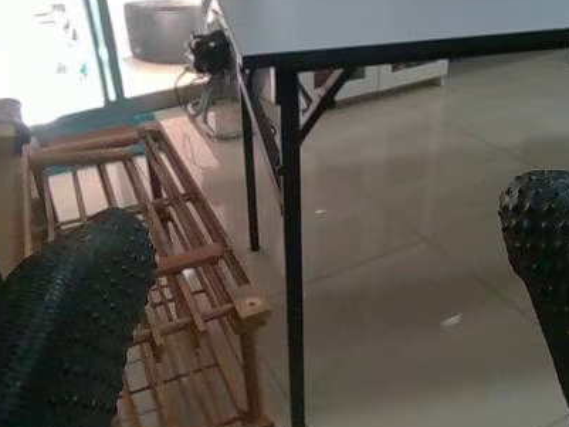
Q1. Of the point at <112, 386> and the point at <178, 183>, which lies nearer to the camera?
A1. the point at <112, 386>

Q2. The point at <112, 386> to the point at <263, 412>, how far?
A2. 66.0cm

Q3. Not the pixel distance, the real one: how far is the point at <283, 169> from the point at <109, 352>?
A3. 64.0cm

